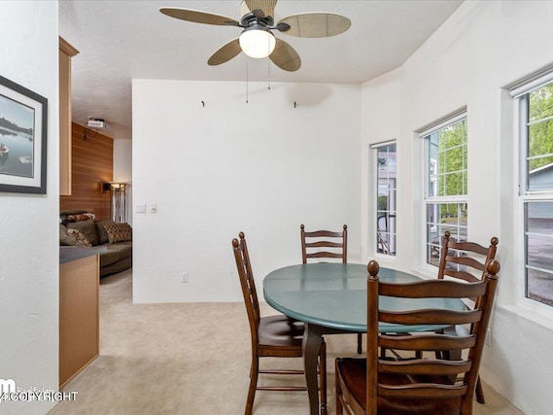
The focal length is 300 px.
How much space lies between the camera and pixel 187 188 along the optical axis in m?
3.65

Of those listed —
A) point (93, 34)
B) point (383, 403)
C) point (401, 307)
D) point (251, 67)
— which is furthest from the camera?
point (251, 67)

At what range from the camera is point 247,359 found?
2.29 m

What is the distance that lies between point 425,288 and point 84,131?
6.38 meters

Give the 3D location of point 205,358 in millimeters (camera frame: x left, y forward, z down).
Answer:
(548, 2312, 1167)

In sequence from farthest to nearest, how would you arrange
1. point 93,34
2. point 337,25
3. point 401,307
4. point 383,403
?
point 93,34
point 337,25
point 401,307
point 383,403

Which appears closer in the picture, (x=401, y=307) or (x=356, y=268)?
(x=401, y=307)

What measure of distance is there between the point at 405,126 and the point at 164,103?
9.18ft

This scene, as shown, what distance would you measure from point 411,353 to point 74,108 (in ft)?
17.5

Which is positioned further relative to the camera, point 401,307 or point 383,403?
point 401,307

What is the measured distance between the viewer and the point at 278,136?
3.68 meters

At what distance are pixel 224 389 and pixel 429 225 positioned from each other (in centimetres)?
234

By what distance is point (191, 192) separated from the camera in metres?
3.66

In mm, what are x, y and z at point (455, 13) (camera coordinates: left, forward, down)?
(-1395, 2289, -1515)

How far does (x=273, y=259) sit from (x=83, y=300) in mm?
2038

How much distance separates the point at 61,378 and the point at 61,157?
143 centimetres

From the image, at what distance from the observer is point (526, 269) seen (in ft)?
5.96

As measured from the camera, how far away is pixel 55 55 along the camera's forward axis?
178cm

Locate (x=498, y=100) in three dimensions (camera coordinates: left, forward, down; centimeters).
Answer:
(-142, 188, -69)

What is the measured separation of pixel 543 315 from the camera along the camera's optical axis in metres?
1.64

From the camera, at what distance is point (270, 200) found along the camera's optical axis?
3676 mm

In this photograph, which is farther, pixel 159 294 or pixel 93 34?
pixel 159 294

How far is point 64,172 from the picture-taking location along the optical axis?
2.02 m
